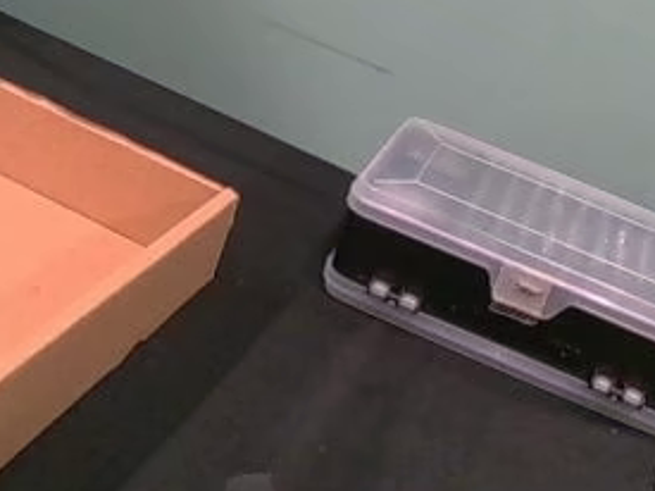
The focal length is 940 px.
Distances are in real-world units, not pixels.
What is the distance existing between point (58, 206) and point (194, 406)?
0.378 ft

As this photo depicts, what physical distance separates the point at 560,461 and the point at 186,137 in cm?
23.2

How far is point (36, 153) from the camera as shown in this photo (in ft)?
1.233

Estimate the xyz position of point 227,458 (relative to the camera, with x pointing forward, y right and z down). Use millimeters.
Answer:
(297, -30, 65)

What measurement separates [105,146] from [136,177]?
0.017 meters

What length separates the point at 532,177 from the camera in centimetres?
41.2

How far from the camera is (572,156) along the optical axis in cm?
69.8

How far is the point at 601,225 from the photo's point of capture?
1.293 feet

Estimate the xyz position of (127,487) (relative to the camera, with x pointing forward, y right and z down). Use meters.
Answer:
(0.278, -0.057, 0.069)

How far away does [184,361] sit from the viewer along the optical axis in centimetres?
32.8

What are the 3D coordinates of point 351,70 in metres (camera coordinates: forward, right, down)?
(0.743, 0.019, -0.140)

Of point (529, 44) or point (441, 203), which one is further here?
point (529, 44)

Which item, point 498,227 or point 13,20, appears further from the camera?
point 13,20

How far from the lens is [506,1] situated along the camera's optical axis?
66.8 centimetres

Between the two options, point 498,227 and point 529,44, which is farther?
point 529,44

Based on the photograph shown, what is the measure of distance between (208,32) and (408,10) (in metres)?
0.179

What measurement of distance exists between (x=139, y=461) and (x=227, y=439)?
29 millimetres

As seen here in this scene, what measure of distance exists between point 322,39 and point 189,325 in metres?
0.443

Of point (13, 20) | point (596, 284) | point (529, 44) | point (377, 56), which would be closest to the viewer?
point (596, 284)

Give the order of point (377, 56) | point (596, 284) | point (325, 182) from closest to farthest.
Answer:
1. point (596, 284)
2. point (325, 182)
3. point (377, 56)

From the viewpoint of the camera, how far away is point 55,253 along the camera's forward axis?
0.355 metres

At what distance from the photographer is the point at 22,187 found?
38.3 centimetres

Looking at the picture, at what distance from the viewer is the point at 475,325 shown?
0.368 m
